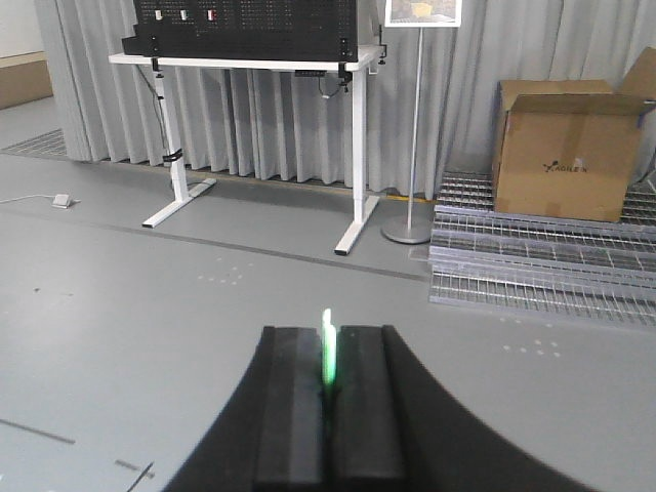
### Of the two, the spot at x=441, y=103 and the spot at x=121, y=48, which one is farther back?
A. the spot at x=121, y=48
B. the spot at x=441, y=103
A

### What's the camera's distance to the spot at x=172, y=312?
A. 1.9 metres
B. 3.1 metres
A

### Compute the depth of the spot at x=390, y=202 in camera coordinates.
A. 2.8 metres
B. 5.0 metres
C. 9.1 metres
A

